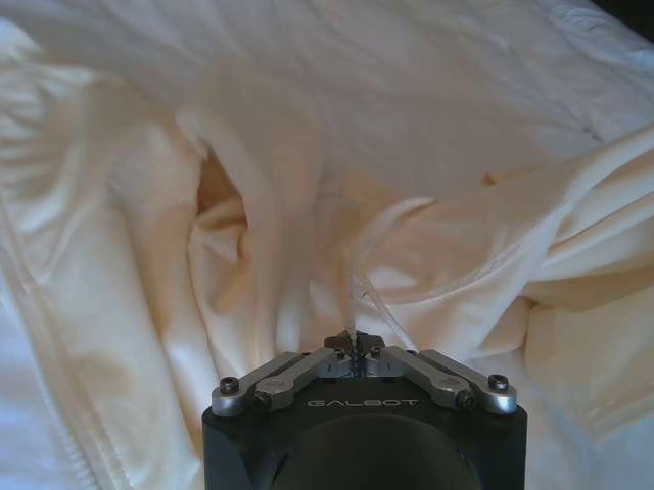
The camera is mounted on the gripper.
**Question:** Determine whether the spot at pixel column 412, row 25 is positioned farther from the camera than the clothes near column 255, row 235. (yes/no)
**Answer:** yes

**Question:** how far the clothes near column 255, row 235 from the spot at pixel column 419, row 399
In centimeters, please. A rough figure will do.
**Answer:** approximately 12 centimeters

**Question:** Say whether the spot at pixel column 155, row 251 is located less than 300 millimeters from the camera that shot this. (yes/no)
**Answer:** yes

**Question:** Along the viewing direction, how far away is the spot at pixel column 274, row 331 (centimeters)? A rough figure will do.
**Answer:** approximately 21 centimeters

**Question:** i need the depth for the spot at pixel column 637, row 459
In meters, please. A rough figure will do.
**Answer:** approximately 0.33 meters

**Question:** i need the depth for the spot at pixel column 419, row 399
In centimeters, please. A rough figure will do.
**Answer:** approximately 13 centimeters

